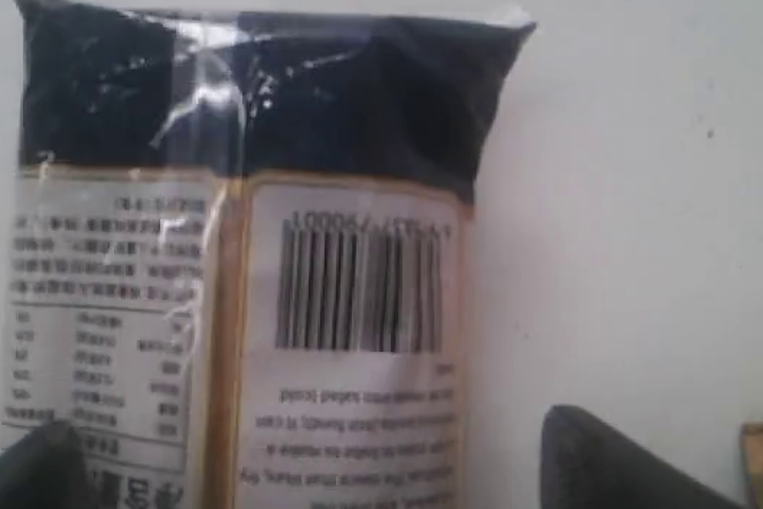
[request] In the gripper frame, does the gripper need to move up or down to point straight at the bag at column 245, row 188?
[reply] Up.
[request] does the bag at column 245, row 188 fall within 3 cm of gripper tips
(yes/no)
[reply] No.
